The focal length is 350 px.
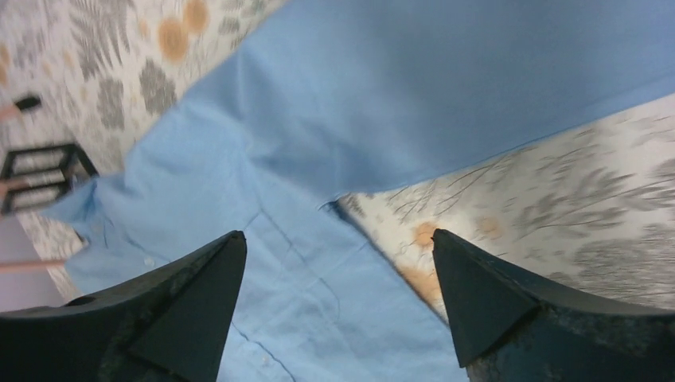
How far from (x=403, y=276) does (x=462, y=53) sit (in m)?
0.172

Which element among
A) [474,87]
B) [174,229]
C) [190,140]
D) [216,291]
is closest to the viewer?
[216,291]

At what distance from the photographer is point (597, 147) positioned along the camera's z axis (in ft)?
0.635

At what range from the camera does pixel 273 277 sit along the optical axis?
1.153ft

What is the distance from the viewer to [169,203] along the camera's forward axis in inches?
14.60

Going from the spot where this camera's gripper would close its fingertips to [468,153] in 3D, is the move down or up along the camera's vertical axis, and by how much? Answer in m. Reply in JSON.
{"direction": "up", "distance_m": 0.046}

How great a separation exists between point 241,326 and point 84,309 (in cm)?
36.9

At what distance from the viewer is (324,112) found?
269 mm

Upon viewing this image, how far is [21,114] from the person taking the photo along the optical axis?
0.510m

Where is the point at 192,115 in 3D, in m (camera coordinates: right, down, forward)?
(-0.130, -0.070, 0.301)

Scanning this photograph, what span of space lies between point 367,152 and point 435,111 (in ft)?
0.194

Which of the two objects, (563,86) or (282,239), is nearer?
(563,86)

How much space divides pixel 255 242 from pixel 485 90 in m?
0.250

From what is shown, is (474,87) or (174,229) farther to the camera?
(174,229)

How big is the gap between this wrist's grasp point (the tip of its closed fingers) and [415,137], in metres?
0.121

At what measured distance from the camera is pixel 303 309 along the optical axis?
346 mm

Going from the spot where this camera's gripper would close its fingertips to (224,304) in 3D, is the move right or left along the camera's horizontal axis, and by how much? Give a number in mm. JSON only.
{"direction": "left", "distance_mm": 41}

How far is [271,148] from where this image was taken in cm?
30.5

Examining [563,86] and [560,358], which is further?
[563,86]

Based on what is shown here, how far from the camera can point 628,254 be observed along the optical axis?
20.3 cm

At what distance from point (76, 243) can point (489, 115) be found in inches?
25.69

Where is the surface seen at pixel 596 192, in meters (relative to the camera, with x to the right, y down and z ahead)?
(0.151, -0.002, 0.201)

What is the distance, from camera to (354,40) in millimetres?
240

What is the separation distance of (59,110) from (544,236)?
0.580 m

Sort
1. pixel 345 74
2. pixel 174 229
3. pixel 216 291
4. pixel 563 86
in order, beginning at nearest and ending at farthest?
pixel 216 291 < pixel 563 86 < pixel 345 74 < pixel 174 229

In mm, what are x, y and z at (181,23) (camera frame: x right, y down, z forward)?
(-144, -155, 309)

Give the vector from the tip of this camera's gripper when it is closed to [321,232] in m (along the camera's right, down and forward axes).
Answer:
(-0.016, 0.015, 0.157)
